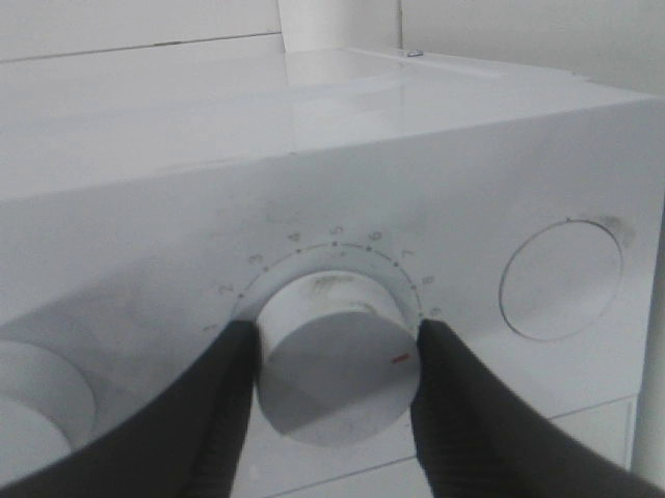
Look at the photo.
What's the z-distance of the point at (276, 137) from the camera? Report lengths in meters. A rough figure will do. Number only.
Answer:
0.12
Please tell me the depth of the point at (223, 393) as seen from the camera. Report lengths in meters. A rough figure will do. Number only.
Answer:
0.08
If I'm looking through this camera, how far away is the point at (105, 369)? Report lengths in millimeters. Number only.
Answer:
117
